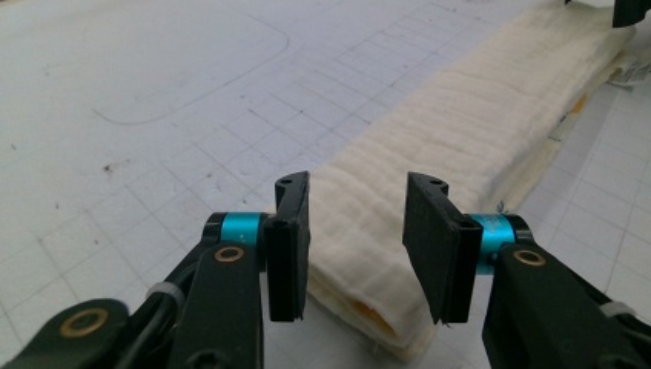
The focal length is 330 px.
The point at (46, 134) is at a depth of 0.182 m.
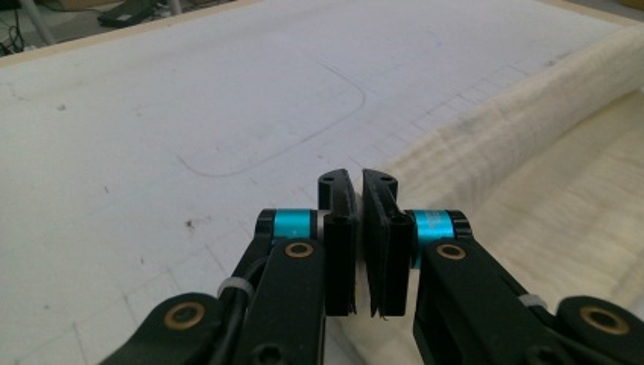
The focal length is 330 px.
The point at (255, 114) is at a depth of 0.234 m.
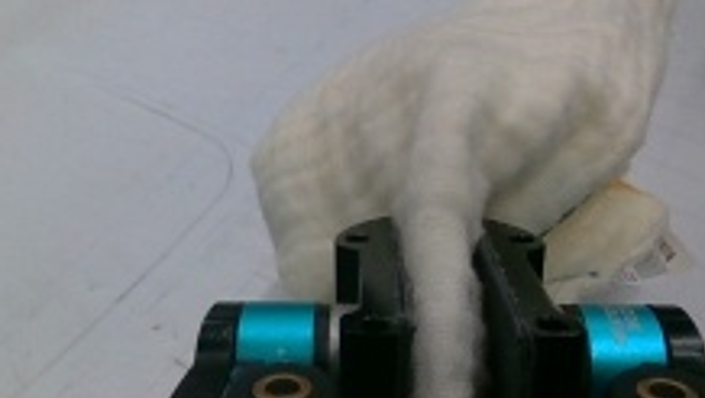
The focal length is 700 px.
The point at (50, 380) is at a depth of 0.209 m.
